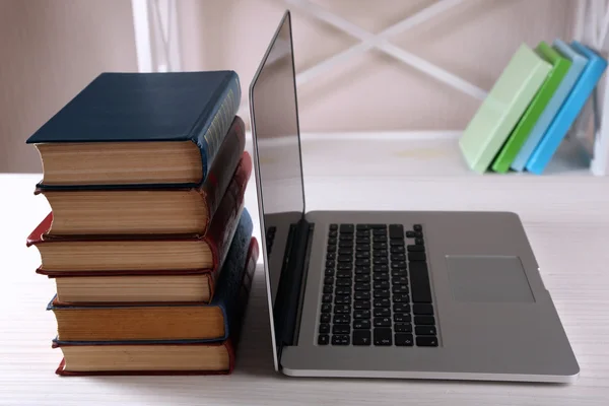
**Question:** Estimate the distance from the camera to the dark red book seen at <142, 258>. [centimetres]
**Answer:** 82.8 cm.

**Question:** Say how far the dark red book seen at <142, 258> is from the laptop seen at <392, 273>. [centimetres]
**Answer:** 25.0 cm.

